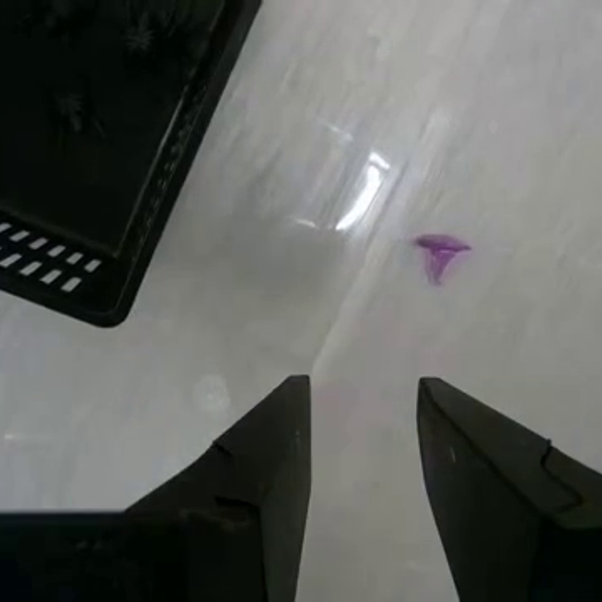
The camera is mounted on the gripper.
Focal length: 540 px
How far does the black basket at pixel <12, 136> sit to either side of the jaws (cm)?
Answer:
Left by 12.6 centimetres.
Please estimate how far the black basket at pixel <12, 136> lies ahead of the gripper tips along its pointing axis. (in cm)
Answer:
Approx. 11.7 centimetres.
